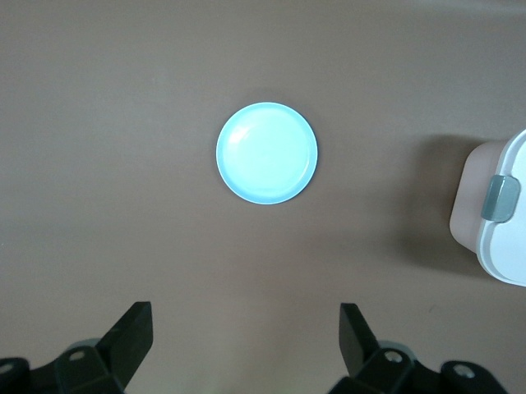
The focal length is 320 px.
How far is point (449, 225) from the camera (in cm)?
58.9
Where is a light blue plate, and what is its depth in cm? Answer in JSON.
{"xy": [267, 148], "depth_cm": 59.4}
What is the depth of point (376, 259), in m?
0.620
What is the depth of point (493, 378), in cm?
9.5
